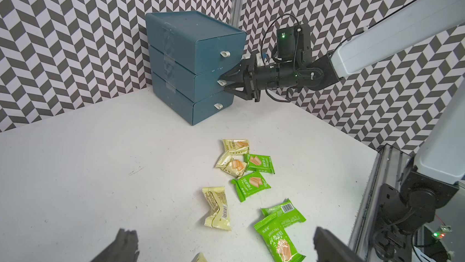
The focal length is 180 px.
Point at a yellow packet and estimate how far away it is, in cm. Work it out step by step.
Location: (236, 145)
Endpoints: (224, 146), (249, 146)
Size in the image = 249 - 224 = 25 px
Physical size ≈ 6.5 cm
Distance from the camera = focal length * physical size / size in the image = 180 * 6.5 / 25 = 46.8 cm
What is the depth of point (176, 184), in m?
0.408
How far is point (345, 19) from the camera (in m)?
0.588
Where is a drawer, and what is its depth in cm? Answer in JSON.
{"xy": [188, 36], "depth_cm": 42.7}
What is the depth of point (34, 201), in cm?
34.2
